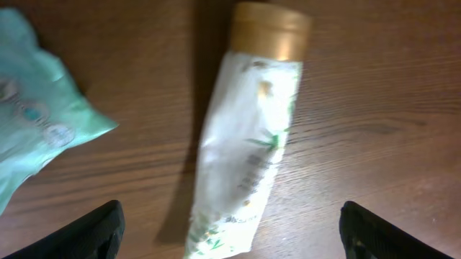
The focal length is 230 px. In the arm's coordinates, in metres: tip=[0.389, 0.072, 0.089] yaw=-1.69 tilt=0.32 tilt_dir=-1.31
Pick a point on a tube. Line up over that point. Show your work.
Tube: at (252, 104)
Spot straight below the gripper: (192, 136)
Offset right in the image ≈ 0.036 m
Offset up in the image ≈ 0.030 m
Image right, in the arm's axes = (cos(yaw), sin(yaw)) = (cos(-1.69), sin(-1.69)) = (-0.119, -0.993)
Image up, in the arm's axes = (-sin(yaw), cos(yaw)) = (0.993, -0.119)
Move = offset right · image right + offset up · image up = 0.036 · (-0.119, -0.993) + 0.030 · (0.993, -0.119) = (0.026, -0.039) m
Goal = tip + move = (0.389, 0.072) + (0.026, -0.039) = (0.415, 0.033) m
Distance to move = √(0.026² + (-0.039)²) = 0.047 m
Lined up to begin with (within 0.02 m)? 0.047 ≥ 0.02, so no
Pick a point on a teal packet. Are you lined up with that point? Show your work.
Teal packet: at (50, 119)
Spot straight below the gripper: (192, 136)
Offset right in the image ≈ -0.085 m
Offset up in the image ≈ 0.024 m
Image right, in the arm's axes = (cos(yaw), sin(yaw)) = (cos(-1.69), sin(-1.69)) = (-0.119, -0.993)
Image up, in the arm's axes = (-sin(yaw), cos(yaw)) = (0.993, -0.119)
Move = offset right · image right + offset up · image up = -0.085 · (-0.119, -0.993) + 0.024 · (0.993, -0.119) = (0.034, 0.082) m
Goal = tip + move = (0.389, 0.072) + (0.034, 0.082) = (0.423, 0.154) m
Distance to move = √(0.034² + 0.082²) = 0.089 m
Lined up (within 0.02 m)? 0.089 ≥ 0.02, so no
